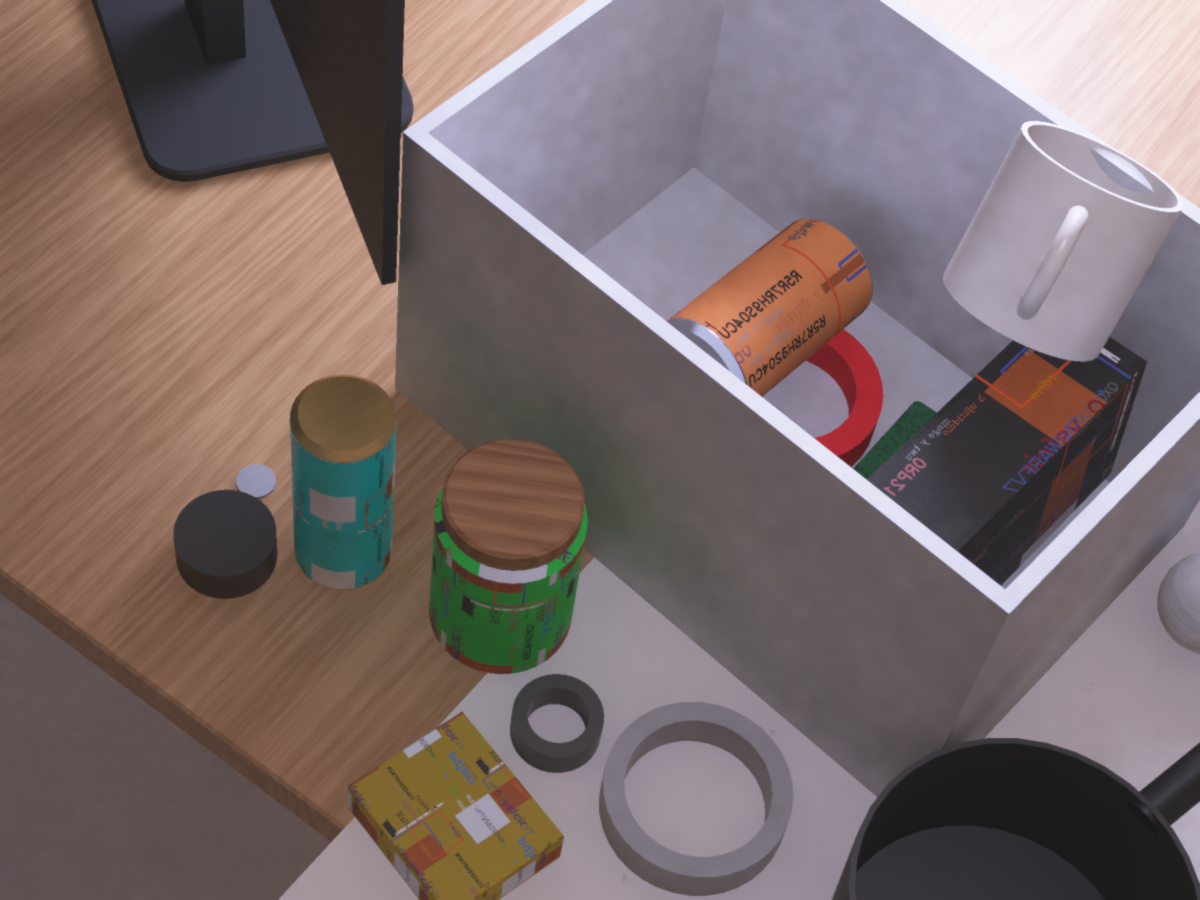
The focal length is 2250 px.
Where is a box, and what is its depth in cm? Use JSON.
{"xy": [454, 817], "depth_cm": 111.9}
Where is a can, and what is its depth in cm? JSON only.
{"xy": [343, 480], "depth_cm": 112.2}
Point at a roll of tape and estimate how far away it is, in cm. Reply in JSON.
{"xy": [564, 696], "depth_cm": 118.2}
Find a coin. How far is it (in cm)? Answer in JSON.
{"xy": [256, 480], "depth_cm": 124.8}
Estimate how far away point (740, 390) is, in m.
1.043
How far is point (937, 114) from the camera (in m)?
1.215
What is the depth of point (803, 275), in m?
1.246
